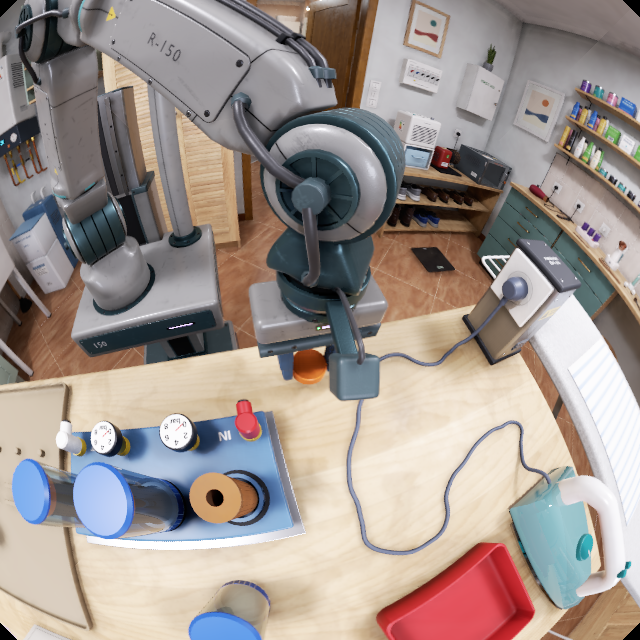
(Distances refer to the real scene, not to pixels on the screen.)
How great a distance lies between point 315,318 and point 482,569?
15.15 inches

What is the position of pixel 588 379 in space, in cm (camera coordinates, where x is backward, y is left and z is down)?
(-36.1, -59.4, 13.2)

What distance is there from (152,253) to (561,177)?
2.71m

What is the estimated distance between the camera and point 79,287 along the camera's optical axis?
145.5 cm

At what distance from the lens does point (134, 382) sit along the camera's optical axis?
12.10 inches

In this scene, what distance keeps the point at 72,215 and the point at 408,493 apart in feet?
2.00

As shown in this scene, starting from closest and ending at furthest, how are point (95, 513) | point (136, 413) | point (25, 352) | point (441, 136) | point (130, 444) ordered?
1. point (95, 513)
2. point (130, 444)
3. point (136, 413)
4. point (25, 352)
5. point (441, 136)

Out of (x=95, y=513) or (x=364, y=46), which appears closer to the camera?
(x=95, y=513)

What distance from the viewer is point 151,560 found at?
6.69 inches

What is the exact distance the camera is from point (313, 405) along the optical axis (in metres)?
0.33

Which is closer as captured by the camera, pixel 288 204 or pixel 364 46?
pixel 288 204

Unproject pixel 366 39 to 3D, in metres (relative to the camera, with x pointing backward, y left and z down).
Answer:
(-1.065, -0.319, -1.923)

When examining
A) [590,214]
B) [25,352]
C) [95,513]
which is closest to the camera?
[95,513]

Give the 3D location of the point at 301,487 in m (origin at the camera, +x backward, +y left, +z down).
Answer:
(-0.261, 0.021, 0.191)

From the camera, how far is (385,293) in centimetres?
170.4

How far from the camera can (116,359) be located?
1.18 m

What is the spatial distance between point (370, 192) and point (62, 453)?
0.46 meters

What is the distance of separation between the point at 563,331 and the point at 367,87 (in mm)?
1996

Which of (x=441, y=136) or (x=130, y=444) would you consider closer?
(x=130, y=444)

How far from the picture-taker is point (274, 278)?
1679 millimetres

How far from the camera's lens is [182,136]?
3.528 feet

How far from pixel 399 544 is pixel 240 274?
1672mm

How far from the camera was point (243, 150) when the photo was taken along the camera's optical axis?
0.12 m
